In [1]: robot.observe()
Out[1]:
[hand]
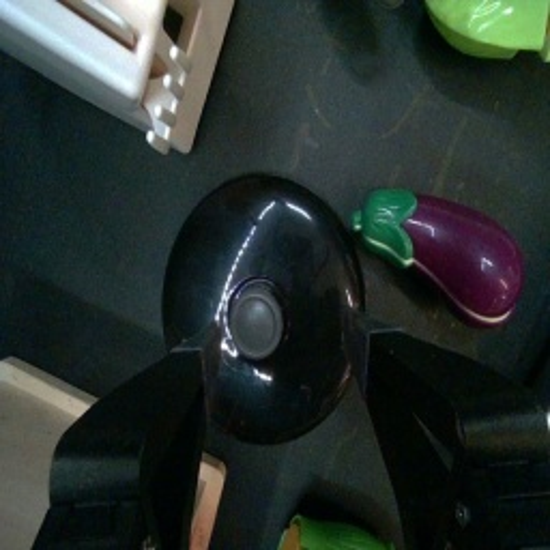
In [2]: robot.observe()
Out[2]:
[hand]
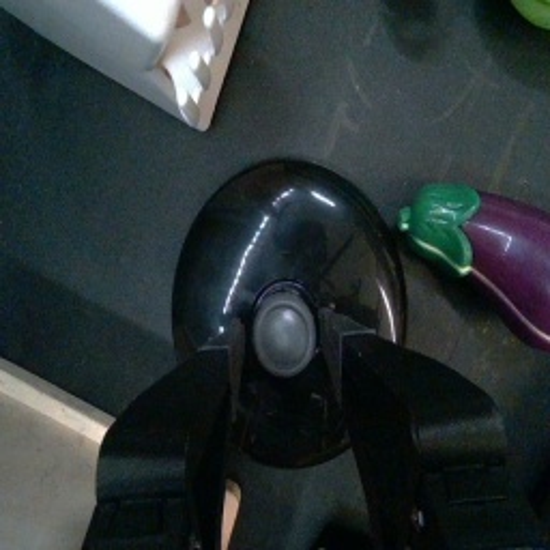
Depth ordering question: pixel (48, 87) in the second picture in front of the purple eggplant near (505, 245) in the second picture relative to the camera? No.
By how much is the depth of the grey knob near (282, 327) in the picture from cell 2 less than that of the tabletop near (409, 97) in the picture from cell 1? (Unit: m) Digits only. 0.033
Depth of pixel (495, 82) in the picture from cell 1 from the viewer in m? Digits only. 0.168
